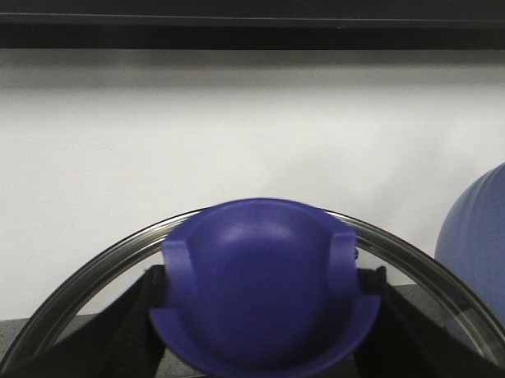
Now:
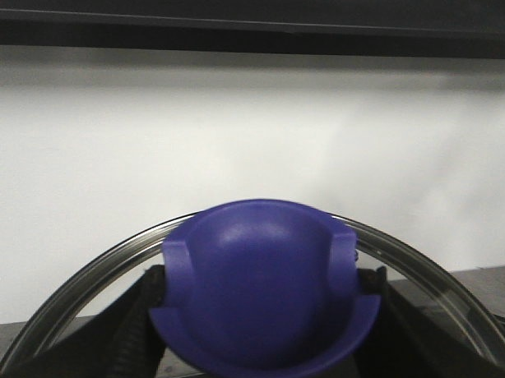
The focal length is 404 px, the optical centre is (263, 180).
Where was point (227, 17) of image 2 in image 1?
[280, 15]
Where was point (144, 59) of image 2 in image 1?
[196, 59]
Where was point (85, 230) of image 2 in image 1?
[139, 224]
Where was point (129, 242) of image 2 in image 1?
moved
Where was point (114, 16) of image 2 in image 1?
[175, 18]
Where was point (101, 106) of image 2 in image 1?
[155, 105]
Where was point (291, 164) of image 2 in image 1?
[337, 160]
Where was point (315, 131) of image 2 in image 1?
[361, 126]
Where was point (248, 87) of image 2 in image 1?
[296, 84]
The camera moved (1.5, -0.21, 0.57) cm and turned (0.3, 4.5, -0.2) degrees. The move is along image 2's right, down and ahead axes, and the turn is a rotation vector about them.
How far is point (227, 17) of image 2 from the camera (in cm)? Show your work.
Match in image 1: (280, 15)
Lens distortion: small
Corrected for the turn = (280, 15) rotated by (-0.3, -4.5, 0.2) degrees = (249, 18)
Shift in x = 249 - 227 = 22 px
Pixels from centre = 249 - 263 = -14 px
Depth = (focal length * move right - pixels from centre * move ahead) / shift = (404 * 1.5 - (-14) * 0.57) / 22 = (606 - (-7.98)) / 22 = 613.98 / 22 = 27.9 cm
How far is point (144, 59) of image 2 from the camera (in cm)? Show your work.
Match in image 1: (196, 59)
Lens distortion: small
Corrected for the turn = (196, 59) rotated by (-0.3, -4.5, 0.2) degrees = (163, 59)
Shift in x = 163 - 144 = 19 px
Pixels from centre = 163 - 263 = -100 px
Depth = (focal length * move right - pixels from centre * move ahead) / shift = (404 * 1.5 - (-100) * 0.57) / 19 = (606 - (-57)) / 19 = 663 / 19 = 34.9 cm
